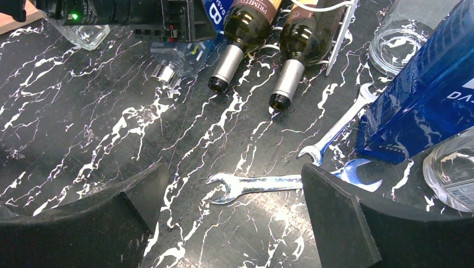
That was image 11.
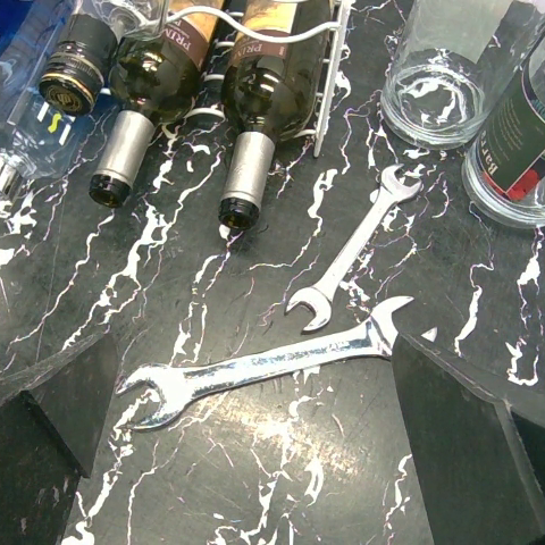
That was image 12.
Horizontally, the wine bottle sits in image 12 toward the left.
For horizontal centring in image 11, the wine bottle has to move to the left.
